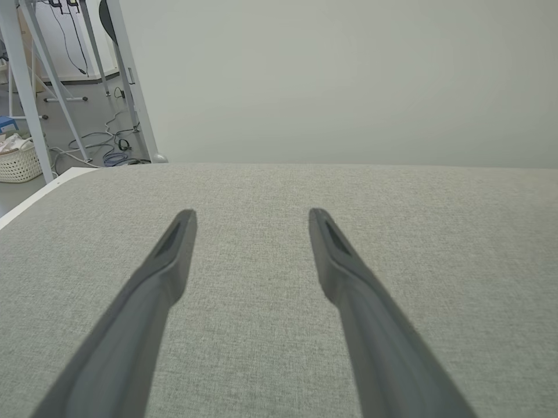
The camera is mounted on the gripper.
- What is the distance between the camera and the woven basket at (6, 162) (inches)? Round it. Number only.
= 39
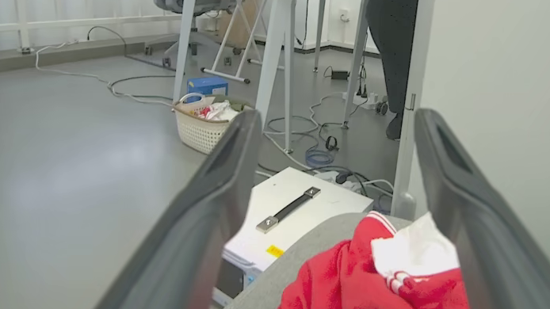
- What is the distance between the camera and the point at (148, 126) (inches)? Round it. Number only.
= 70
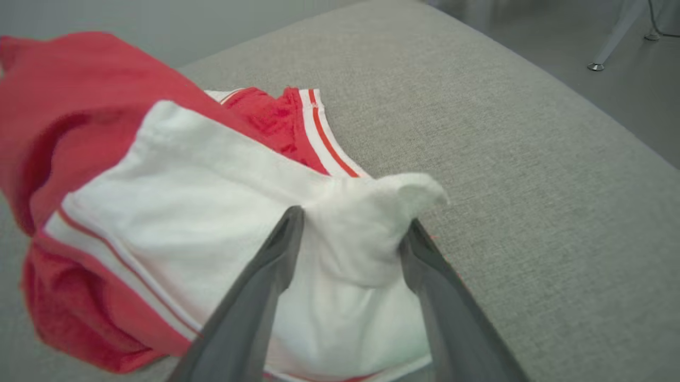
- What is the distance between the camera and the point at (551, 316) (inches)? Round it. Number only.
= 4
